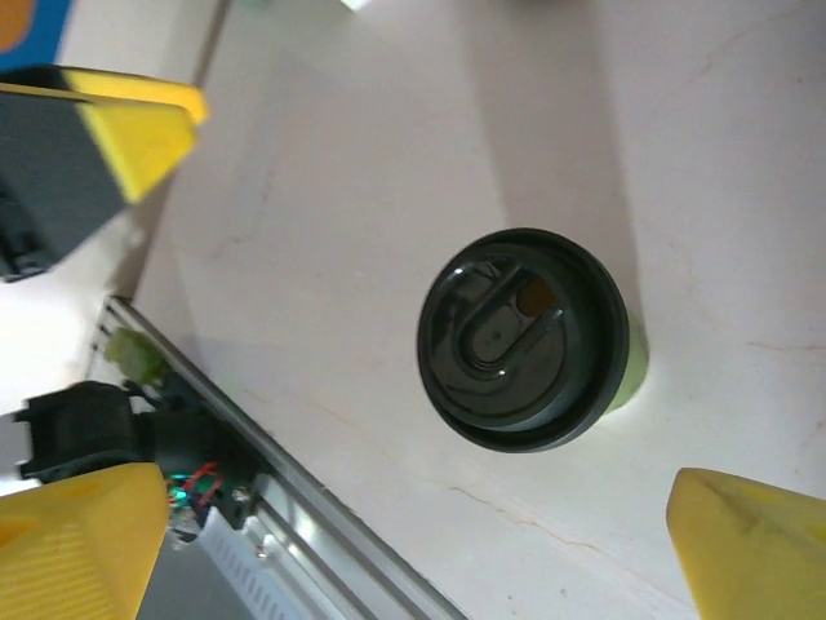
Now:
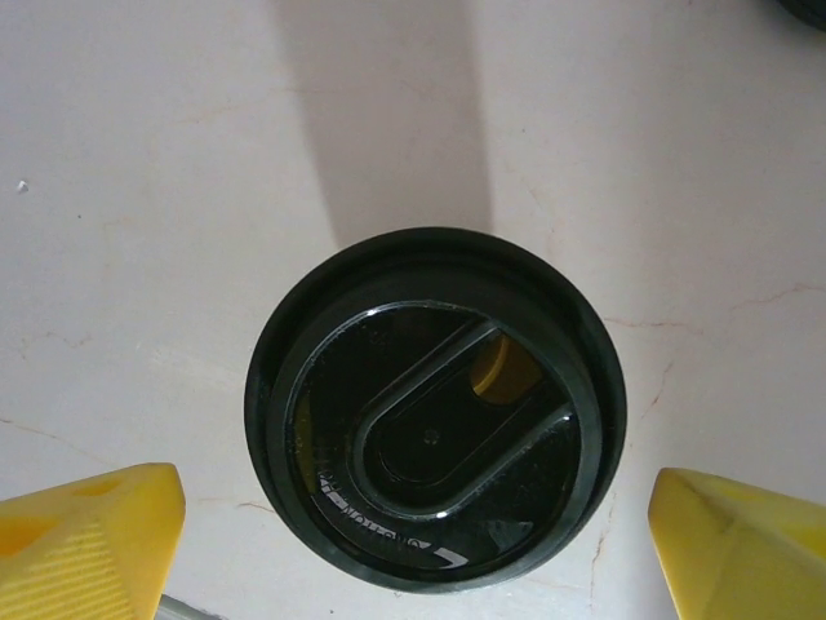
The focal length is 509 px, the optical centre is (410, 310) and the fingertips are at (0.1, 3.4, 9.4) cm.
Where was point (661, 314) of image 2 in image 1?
[810, 337]
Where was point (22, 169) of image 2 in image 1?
[361, 263]
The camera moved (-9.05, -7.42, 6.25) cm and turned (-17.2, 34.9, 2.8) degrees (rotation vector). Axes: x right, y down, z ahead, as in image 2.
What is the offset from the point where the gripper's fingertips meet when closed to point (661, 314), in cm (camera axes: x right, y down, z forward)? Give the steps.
Match in image 1: (810, 337)
Lens distortion: small
Corrected for the turn = (810, 337) rotated by (17.2, -34.9, -2.8) degrees = (440, 179)
Parallax in x = 440 − 661 = -221 px
Pixels from centre = 440 − 410 = 30 px
Depth = (focal length × move right − pixels from centre × move ahead) / parallax = (509 × (-9.05) − 30 × 6.25) / (-221) = (-4606.45 − 187.5) / (-221) = -4793.95 / (-221) = 21.7 cm
Right of the camera = (x − centre x) × depth / focal length = (661 − 410) × 21.7 / 509 = 10.7 cm
Down from the camera = (y − centre y) × depth / focal length = (314 − 310) × 21.7 / 509 = 0.2 cm
Offset = (right, down, depth) − fingertips = (10.7, 0.2, 21.7) − (0.1, 3.4, 9.4) = (10.6, -3.2, 12.3) cm
Would closing now pinch that exact spot? no
